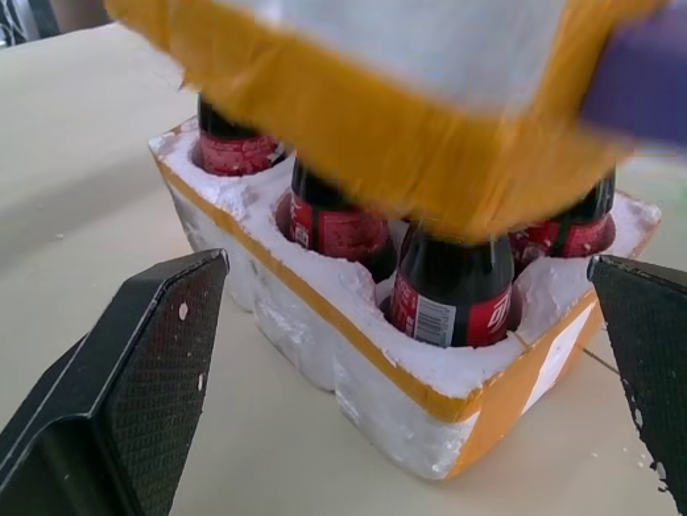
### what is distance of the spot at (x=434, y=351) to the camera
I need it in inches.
Around 7.9 in.

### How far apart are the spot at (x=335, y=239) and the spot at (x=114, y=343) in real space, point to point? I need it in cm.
Best guess: 18.5 cm.

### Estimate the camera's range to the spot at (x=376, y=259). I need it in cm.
Close to 25.9 cm.

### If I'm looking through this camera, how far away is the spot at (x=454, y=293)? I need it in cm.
Approximately 19.6 cm.

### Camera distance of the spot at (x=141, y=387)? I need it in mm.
I'd estimate 66 mm.

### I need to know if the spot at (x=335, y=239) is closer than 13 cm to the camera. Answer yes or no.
no

